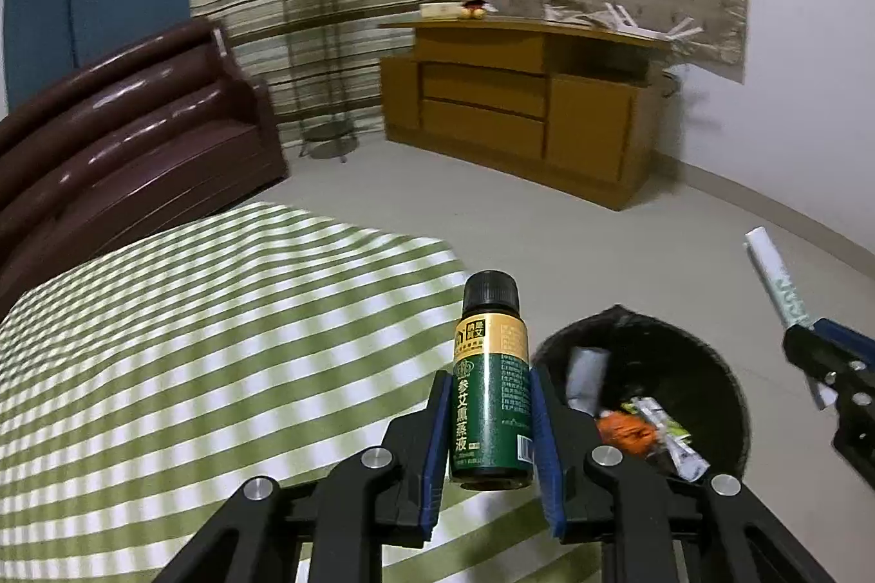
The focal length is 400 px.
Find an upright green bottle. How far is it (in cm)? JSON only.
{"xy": [492, 399], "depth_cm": 10.8}
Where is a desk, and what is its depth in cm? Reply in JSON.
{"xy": [163, 367], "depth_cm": 18.5}
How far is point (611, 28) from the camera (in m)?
1.303
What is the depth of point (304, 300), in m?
0.234
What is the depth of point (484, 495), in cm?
14.7
